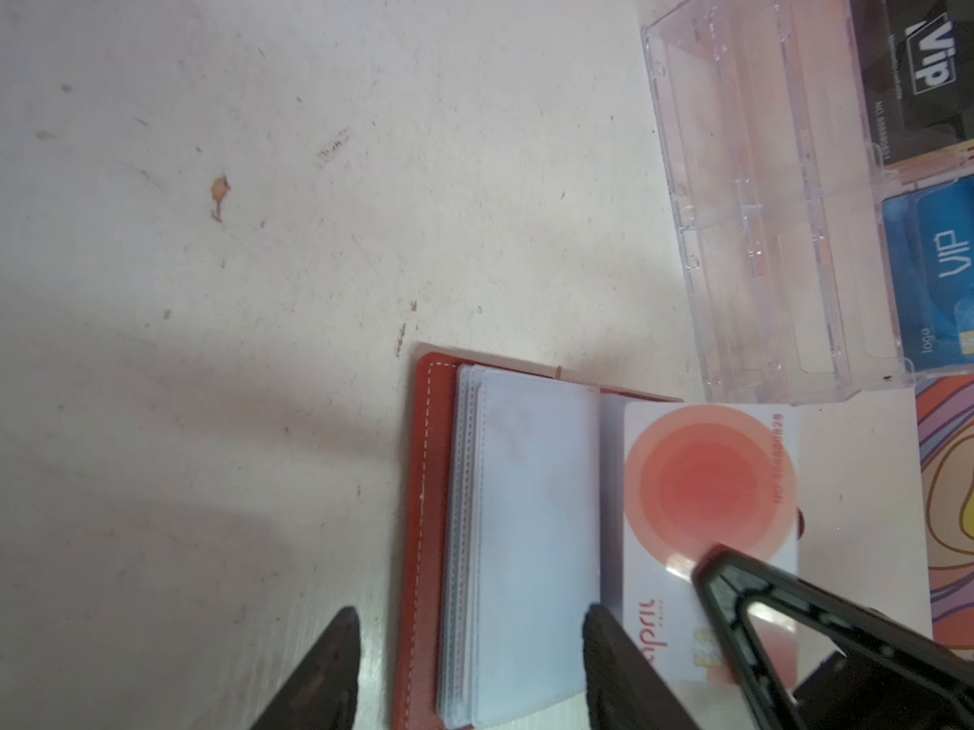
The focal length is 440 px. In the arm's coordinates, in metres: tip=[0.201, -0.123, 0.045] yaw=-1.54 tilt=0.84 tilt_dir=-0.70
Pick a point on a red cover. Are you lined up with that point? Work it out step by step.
Red cover: pixel (418, 577)
Going straight down, the gripper lands at: (387, 589)
Gap right in the image ≈ 0.007 m
Gap up in the image ≈ 0.003 m
Image right, in the arm's axes = (cos(yaw), sin(yaw)) = (cos(-1.54), sin(-1.54)) = (0.031, -1.000)
Image up, in the arm's axes = (-sin(yaw), cos(yaw)) = (1.000, 0.031)
Move = gap right × image right + gap up × image up = 0.007 × (0.031, -1.000) + 0.003 × (1.000, 0.031) = (0.003, -0.007) m
Target = tip + move = (0.201, -0.123) + (0.003, -0.007) = (0.204, -0.130) m
Distance to move = √(0.003² + (-0.007)²) = 0.008 m
Lined up (within 0.02 m)? 0.008 < 0.02, so yes
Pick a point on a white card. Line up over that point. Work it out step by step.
White card: pixel (709, 487)
Going straight down, the gripper lands at: (387, 589)
Gap right in the image ≈ 0.098 m
Gap up in the image ≈ 0.024 m
Image right, in the arm's axes = (cos(yaw), sin(yaw)) = (cos(-1.54), sin(-1.54)) = (0.031, -1.000)
Image up, in the arm's axes = (-sin(yaw), cos(yaw)) = (1.000, 0.031)
Move = gap right × image right + gap up × image up = 0.098 × (0.031, -1.000) + 0.024 × (1.000, 0.031) = (0.027, -0.097) m
Target = tip + move = (0.201, -0.123) + (0.027, -0.097) = (0.228, -0.220) m
Distance to move = √(0.027² + (-0.097)²) = 0.101 m
Lined up already (within 0.02 m)? 0.101 ≥ 0.02, so no
